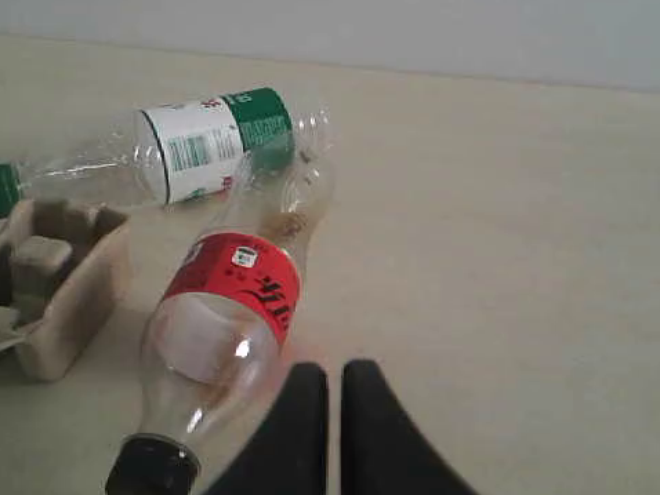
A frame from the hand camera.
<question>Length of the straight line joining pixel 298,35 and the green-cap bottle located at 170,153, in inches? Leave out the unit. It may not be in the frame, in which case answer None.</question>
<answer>11.0</answer>
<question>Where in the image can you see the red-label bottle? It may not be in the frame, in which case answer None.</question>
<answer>225,320</answer>
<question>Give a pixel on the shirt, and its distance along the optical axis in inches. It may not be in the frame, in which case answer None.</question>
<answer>None</answer>
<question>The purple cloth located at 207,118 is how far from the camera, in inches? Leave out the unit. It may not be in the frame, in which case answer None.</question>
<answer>None</answer>
